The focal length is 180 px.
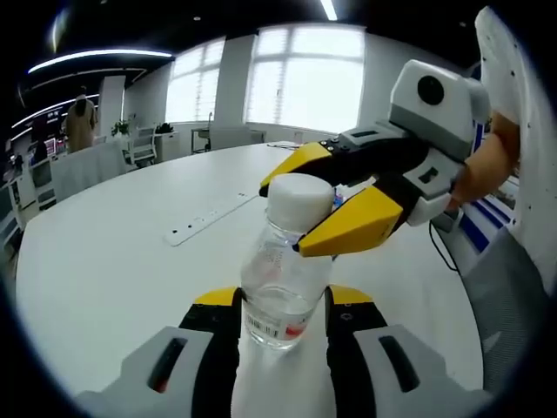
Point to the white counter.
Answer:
(113, 252)

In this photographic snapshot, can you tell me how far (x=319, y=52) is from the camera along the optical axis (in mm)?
1859

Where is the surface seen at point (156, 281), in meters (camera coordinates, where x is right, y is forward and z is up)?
(-0.181, 0.199, -0.106)

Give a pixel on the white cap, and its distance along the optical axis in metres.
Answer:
[300, 193], 0.080 metres

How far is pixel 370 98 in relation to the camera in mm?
1866

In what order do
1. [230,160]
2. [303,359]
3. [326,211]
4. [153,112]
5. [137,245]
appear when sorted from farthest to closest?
[153,112] > [230,160] > [137,245] > [303,359] > [326,211]

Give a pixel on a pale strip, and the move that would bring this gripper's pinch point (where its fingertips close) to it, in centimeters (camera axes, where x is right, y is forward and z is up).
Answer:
[209,218], offset (-15.7, 24.8, 2.7)

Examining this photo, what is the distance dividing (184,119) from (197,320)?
411.5 cm

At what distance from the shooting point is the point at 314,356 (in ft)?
0.479

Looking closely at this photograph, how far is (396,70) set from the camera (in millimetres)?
1553

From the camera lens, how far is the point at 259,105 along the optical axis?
248.7cm

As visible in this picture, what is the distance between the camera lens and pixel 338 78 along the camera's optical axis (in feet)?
6.332

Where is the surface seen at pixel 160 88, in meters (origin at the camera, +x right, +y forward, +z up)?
(-3.052, 3.055, 2.942)

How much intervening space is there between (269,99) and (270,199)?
281.5 cm

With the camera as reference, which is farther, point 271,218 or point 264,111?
point 264,111

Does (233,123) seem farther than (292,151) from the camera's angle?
Yes

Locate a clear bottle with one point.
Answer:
(283,279)

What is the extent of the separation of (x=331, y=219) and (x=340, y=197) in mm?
509

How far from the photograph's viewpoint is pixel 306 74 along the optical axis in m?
2.064

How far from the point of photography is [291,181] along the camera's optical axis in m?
0.088

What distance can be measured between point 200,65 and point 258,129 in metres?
2.060
